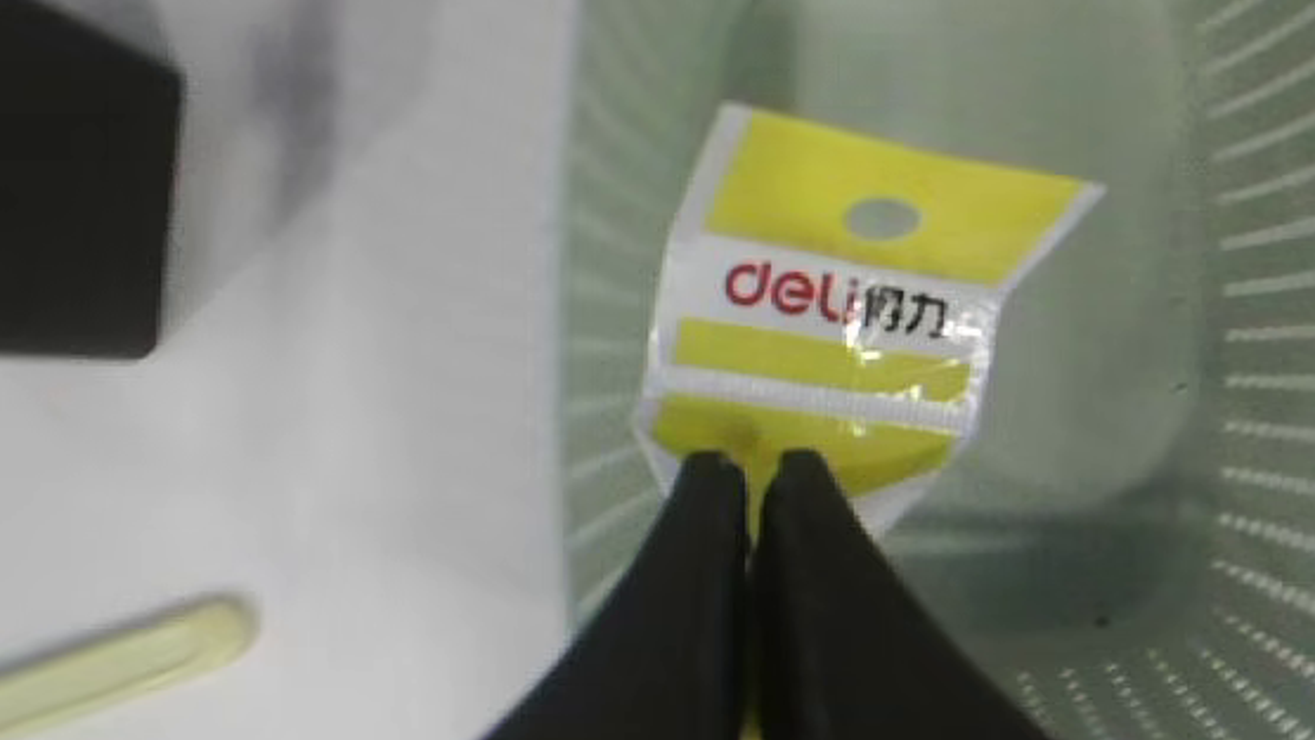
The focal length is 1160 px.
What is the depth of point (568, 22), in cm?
29.6
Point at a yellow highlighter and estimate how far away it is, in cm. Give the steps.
Pixel: (114, 665)
Opposite edges: (110, 630), (134, 699)
Size in the image = √((134 - 110)² + (699 - 630)²) = 73 px
Actual size ≈ 1.7 cm
Depth = focal length · actual size / size in the image = 1160 · 1.7 / 73 = 27.0 cm
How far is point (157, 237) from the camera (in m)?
0.292
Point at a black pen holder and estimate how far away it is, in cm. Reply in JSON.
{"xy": [67, 195], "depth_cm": 25.8}
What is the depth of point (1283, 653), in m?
0.233
